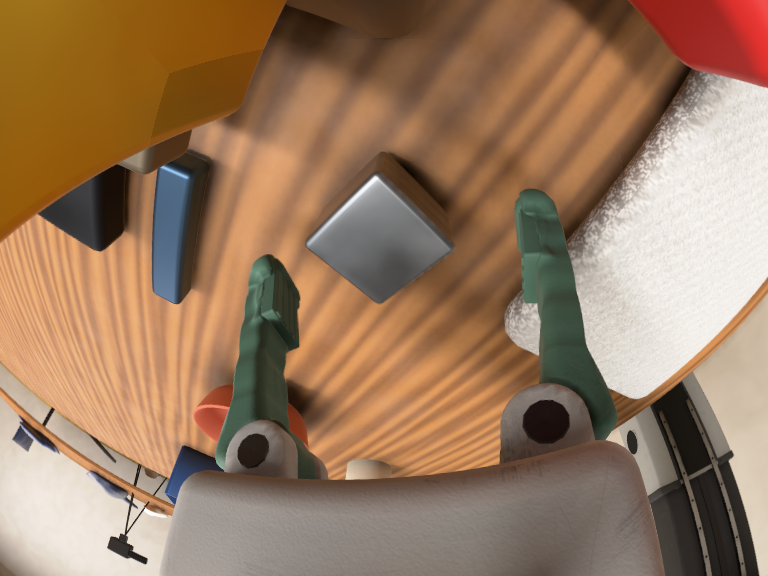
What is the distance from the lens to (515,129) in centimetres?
13.0

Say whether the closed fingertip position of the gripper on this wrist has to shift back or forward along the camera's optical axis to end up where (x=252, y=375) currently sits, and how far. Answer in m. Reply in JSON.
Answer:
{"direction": "back", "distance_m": 0.048}

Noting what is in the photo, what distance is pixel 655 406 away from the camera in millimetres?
454

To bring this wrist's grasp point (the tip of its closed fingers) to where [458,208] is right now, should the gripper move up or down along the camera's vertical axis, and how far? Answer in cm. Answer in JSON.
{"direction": "up", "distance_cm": 2.4}

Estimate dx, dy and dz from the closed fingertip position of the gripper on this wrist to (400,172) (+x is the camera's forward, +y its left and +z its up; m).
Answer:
(0.000, -0.001, 0.034)

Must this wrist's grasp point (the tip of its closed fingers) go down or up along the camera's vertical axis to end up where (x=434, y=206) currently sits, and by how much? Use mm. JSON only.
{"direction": "up", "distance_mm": 21}

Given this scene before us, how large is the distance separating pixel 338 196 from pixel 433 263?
5.4 centimetres

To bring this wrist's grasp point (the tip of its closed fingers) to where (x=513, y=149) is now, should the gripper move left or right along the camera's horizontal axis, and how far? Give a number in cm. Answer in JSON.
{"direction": "right", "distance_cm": 5.7}

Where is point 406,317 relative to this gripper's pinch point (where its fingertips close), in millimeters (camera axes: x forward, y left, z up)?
(73, -9, -37)

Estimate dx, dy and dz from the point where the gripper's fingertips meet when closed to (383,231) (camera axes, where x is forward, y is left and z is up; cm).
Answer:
(-0.7, 0.6, 0.6)

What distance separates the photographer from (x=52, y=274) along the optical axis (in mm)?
209

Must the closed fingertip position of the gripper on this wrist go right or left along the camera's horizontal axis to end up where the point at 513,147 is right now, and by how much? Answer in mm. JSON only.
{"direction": "right", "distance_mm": 57}

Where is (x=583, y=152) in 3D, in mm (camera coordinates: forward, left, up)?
(131, -103, 70)

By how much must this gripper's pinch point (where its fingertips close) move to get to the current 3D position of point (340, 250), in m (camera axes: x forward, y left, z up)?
(-0.001, 0.024, -0.001)

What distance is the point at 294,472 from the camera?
6.2cm

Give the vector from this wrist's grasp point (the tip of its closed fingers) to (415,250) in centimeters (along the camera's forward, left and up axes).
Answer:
(-0.3, -0.7, -0.2)

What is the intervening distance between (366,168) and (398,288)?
0.056 m

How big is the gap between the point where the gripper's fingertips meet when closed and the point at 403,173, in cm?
3.5

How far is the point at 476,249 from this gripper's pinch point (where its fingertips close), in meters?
0.060

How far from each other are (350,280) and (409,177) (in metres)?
0.055
